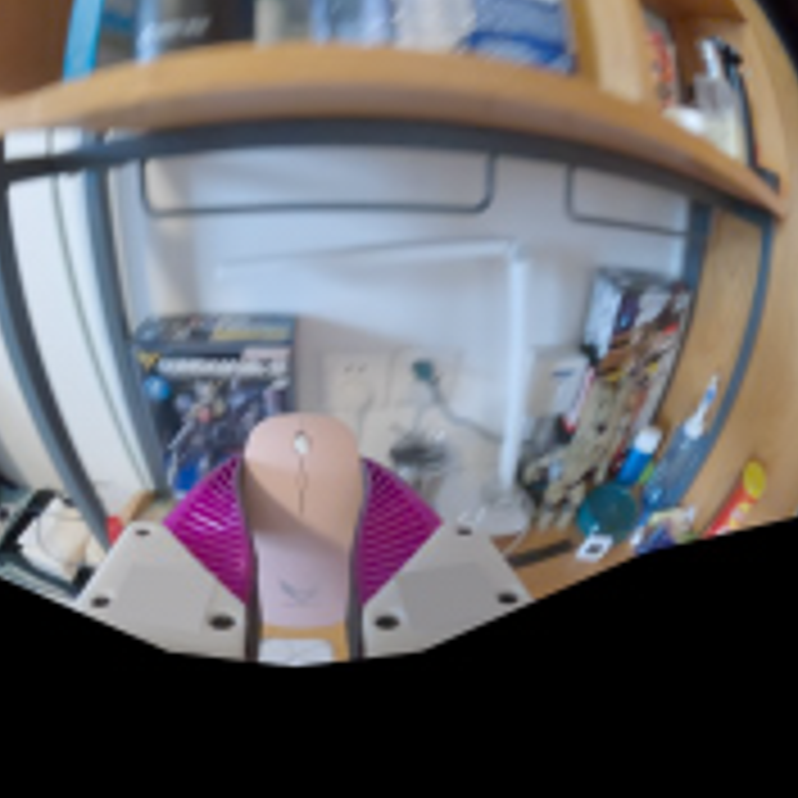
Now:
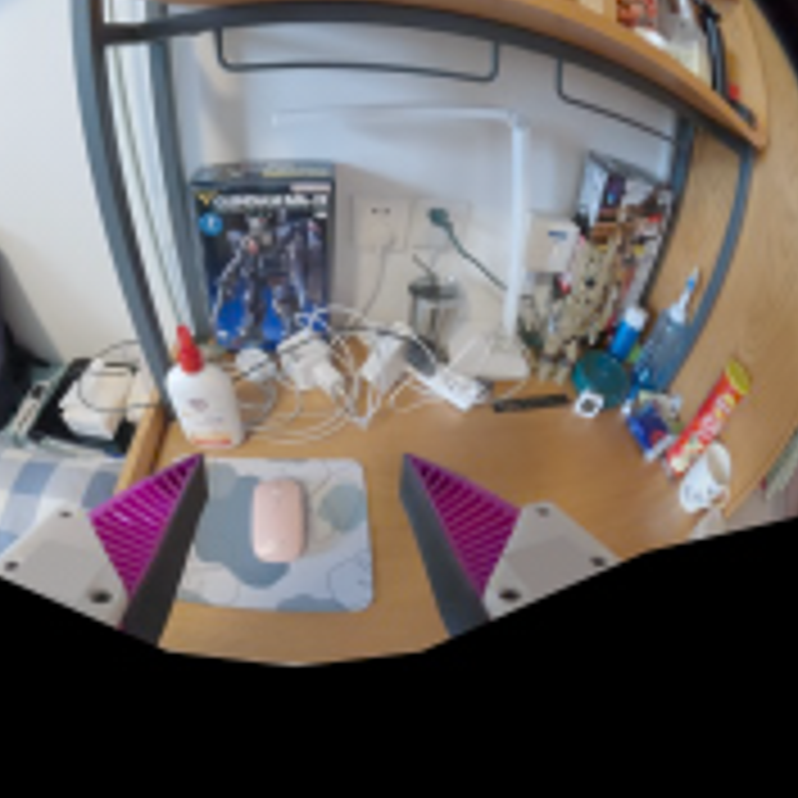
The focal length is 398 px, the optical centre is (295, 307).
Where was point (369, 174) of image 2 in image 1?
[340, 327]
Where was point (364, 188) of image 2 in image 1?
[335, 343]
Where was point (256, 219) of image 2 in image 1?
[205, 387]
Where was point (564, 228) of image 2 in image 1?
[571, 365]
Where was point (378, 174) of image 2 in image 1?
[351, 326]
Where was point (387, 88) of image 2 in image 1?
[359, 222]
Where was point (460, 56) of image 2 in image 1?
[446, 174]
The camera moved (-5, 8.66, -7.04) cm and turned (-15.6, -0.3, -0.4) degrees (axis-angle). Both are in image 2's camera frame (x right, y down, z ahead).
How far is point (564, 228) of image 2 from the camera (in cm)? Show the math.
In image 1: (571, 365)
Lens distortion: too large to triangulate
Estimated depth ~ 51.6 cm
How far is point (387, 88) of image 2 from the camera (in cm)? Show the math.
In image 1: (359, 222)
Lens distortion: too large to triangulate
Estimated depth ~ 48.1 cm
